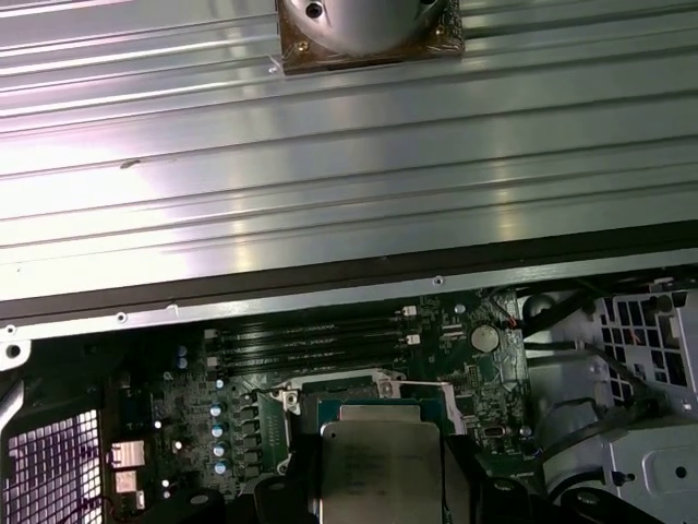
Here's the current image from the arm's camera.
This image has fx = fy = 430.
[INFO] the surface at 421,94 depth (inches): 14.9
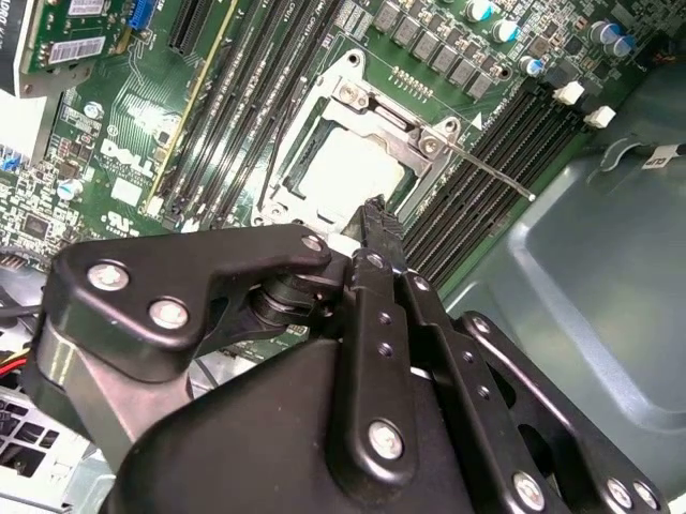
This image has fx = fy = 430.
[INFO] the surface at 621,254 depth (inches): 6.7
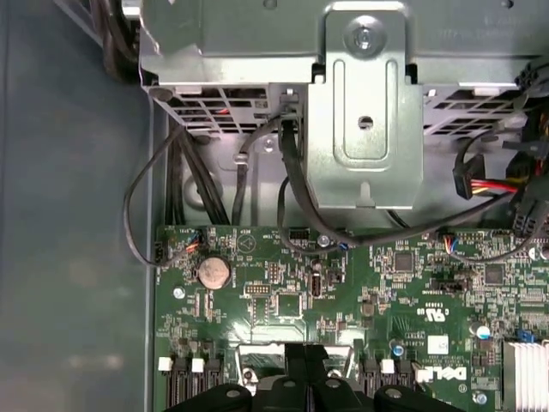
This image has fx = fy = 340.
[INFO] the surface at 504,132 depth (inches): 8.1
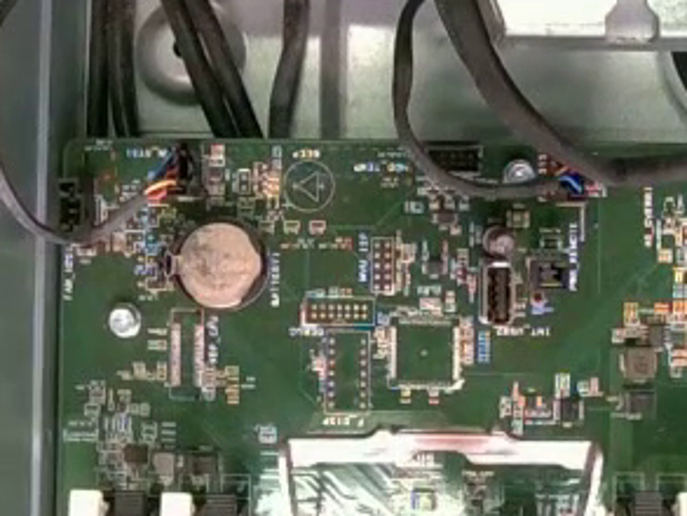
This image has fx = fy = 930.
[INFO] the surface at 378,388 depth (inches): 8.8
